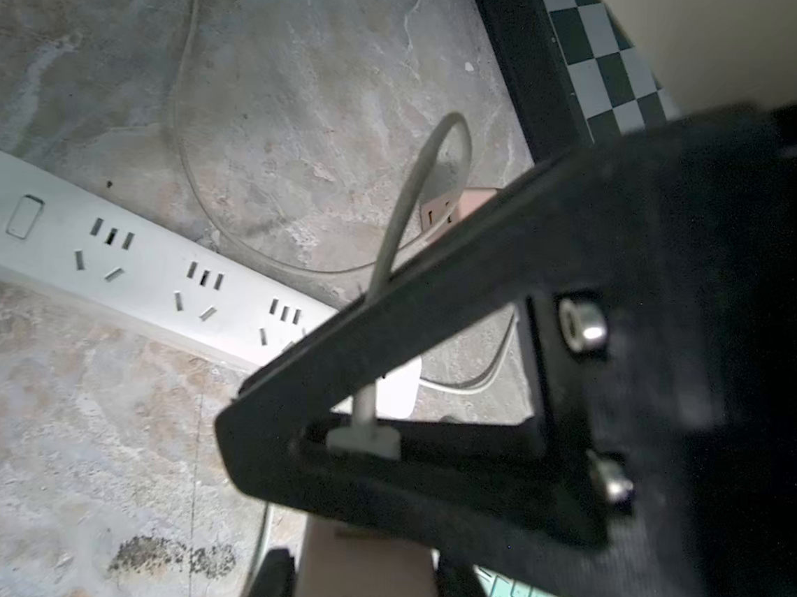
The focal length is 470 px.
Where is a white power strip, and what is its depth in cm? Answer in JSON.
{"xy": [26, 227], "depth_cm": 18.2}
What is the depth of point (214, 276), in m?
0.214
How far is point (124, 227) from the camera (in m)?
0.199
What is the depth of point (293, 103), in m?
0.274
